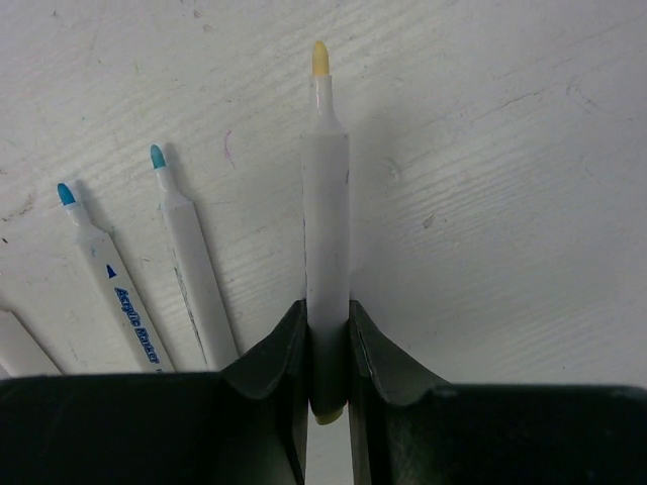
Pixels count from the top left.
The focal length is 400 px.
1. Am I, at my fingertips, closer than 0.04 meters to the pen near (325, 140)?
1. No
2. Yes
1
